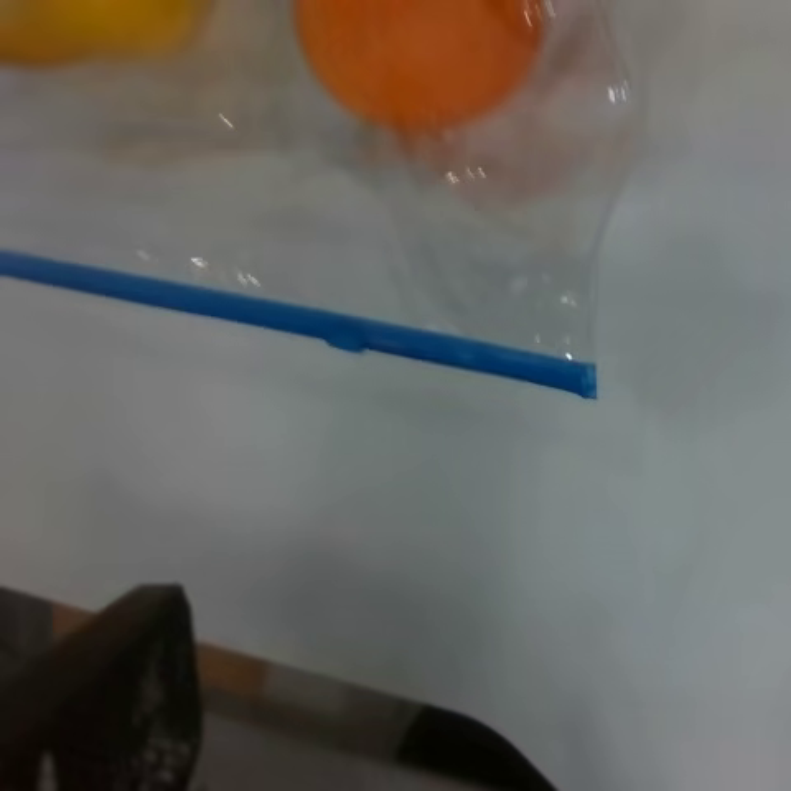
Give me the side offset to the orange fruit at [421, 56], measured from the fingertips. In centimetres, please. Just the number. Use signs: + is right.
=> -3.1
how far forward along the tool axis is the orange fruit at [421, 56] relative to the finger tips
In centimetres, please. Just the number.
=> 24.7
